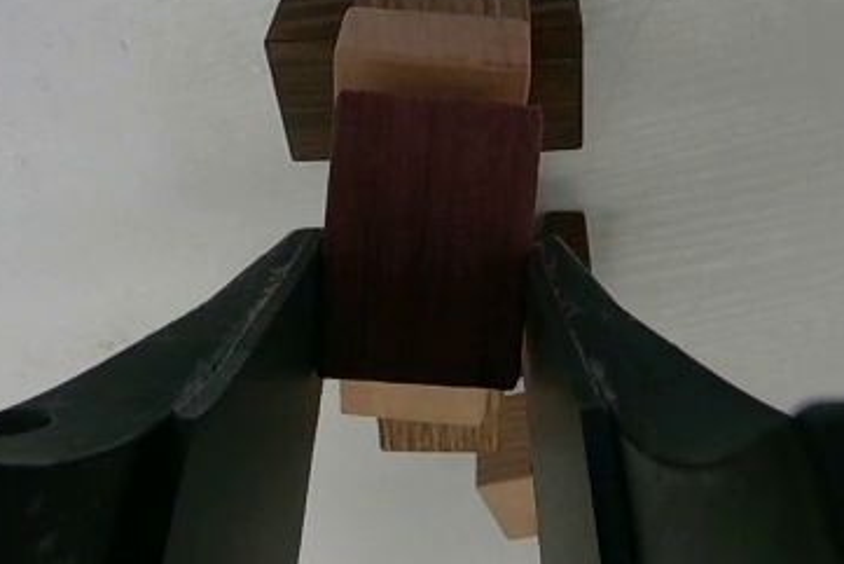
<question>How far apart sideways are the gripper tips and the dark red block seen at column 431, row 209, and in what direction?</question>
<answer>right by 0.1 centimeters</answer>
